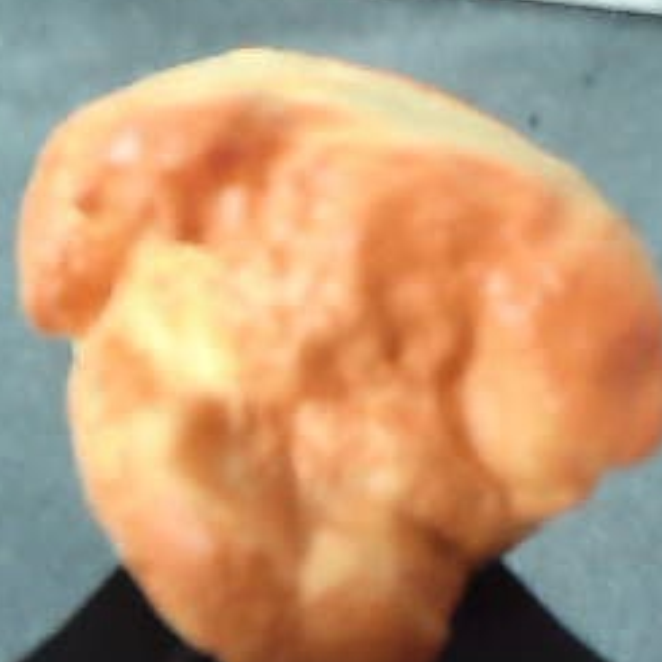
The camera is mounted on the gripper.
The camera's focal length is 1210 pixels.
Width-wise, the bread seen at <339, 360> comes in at 4.5 cm.
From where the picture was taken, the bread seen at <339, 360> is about 8.1 cm away.
